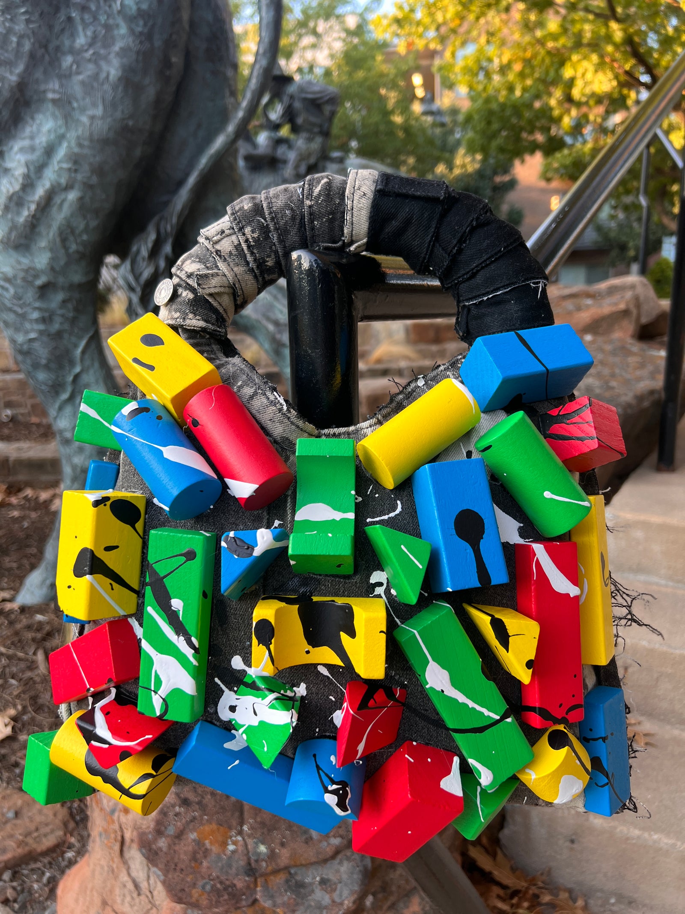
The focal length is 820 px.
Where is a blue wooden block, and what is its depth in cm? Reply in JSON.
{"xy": [243, 773], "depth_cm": 30.8}
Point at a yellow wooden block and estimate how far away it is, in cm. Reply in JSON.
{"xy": [594, 585], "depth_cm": 31.0}
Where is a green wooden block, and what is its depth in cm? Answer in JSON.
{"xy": [463, 694], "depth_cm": 29.4}
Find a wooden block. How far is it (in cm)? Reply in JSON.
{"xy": [176, 624], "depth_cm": 29.8}
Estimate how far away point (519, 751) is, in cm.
29.9
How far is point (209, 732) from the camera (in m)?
0.307
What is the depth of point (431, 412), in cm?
29.8
